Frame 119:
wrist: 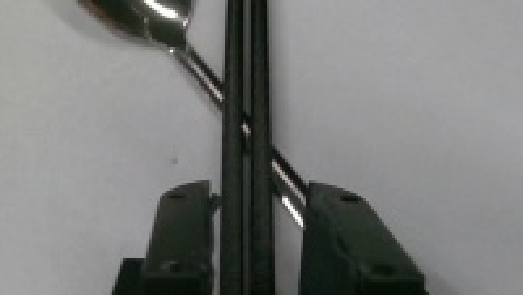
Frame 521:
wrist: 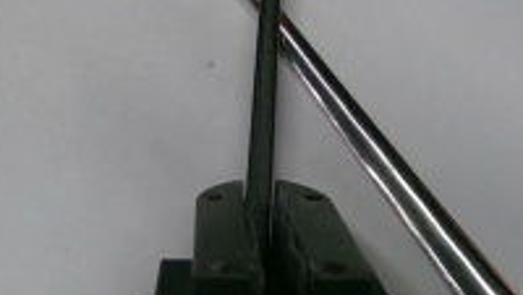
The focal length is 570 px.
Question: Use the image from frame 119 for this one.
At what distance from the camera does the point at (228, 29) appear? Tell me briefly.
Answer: It's about 15.2 cm away.

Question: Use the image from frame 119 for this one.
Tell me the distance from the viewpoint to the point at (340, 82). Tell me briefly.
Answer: Roughly 14.7 cm.

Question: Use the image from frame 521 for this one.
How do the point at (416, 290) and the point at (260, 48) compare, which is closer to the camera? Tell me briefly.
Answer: The point at (416, 290) is closer to the camera.

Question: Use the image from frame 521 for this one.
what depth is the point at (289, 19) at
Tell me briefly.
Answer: Close to 13.5 cm.

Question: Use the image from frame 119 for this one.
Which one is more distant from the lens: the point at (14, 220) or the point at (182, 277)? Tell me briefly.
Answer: It's the point at (14, 220).

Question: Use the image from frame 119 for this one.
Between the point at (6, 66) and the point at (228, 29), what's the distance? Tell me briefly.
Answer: 6.0 cm or so.

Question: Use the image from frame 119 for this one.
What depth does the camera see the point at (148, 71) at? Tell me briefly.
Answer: About 14.7 cm.

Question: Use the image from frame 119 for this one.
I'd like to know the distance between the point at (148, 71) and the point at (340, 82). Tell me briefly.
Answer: approx 4.9 cm

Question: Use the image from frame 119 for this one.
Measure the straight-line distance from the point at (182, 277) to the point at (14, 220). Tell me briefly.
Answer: Straight line: 7.4 cm.

